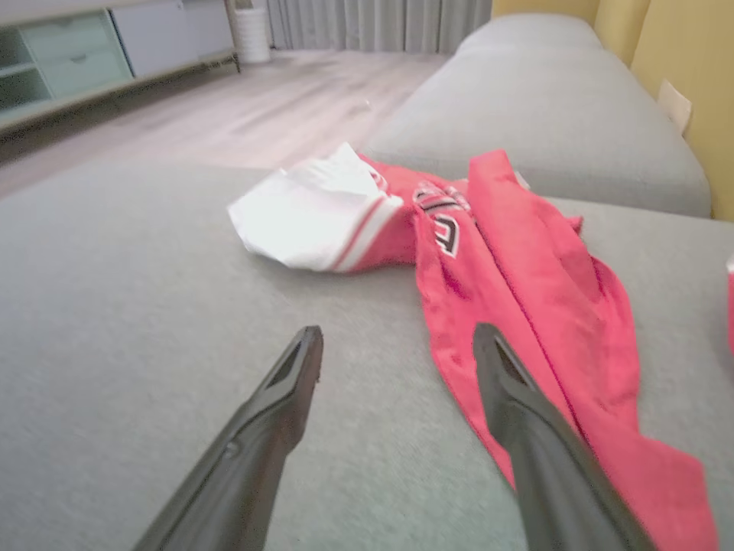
Between the surface at [141, 400] and the surface at [618, 440], which is further from where the shot was taken?
surface at [141, 400]
Between the surface at [38, 118] and the surface at [232, 348], which is further from where the shot was taken?
surface at [38, 118]
Between the surface at [59, 56] and the surface at [190, 306], which is further from where the shot was taken?
surface at [59, 56]
Estimate how far from the lens the surface at [341, 361] is. In mm, please.
223
How far apart, point to point, are the surface at [190, 306] and the surface at [59, 56] (mm)?
2253
In three-dimensional space, how far apart are the surface at [38, 118] and the surface at [341, 361] (mm)?
2658
